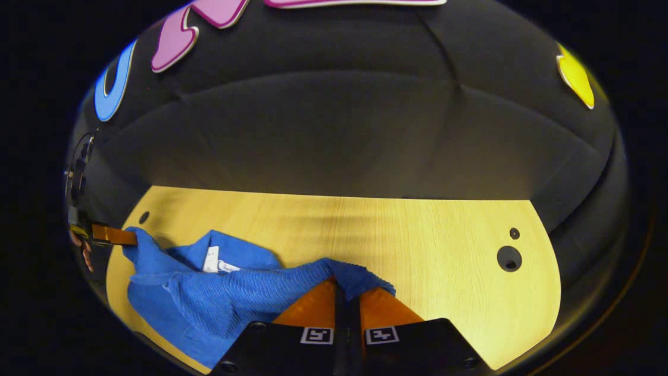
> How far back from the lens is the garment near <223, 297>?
5.4 in
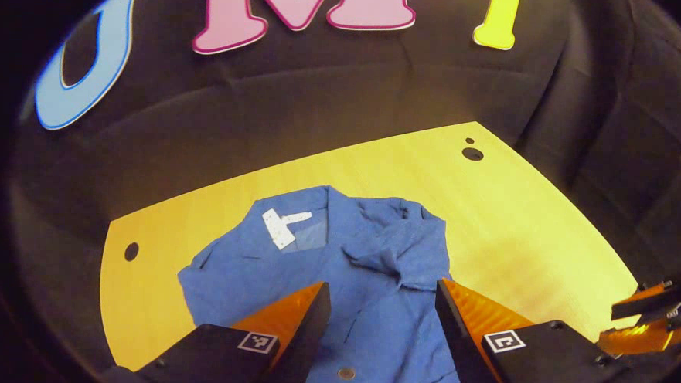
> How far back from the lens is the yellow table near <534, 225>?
13.8 in
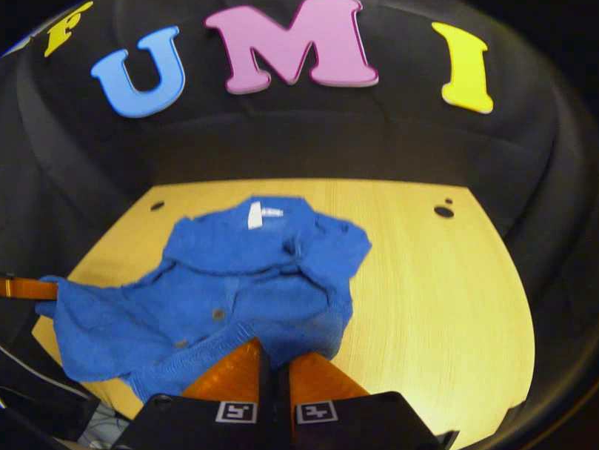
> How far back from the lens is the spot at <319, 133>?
21.7 in
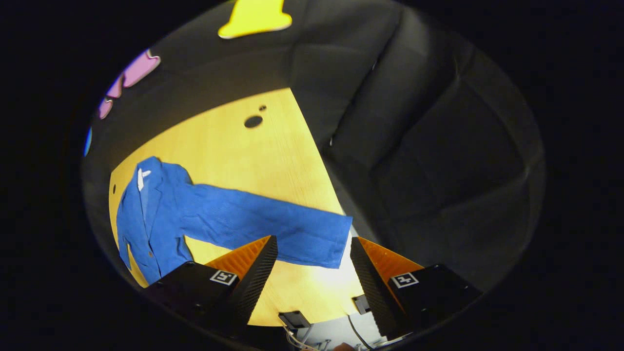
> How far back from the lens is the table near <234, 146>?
14.2 in
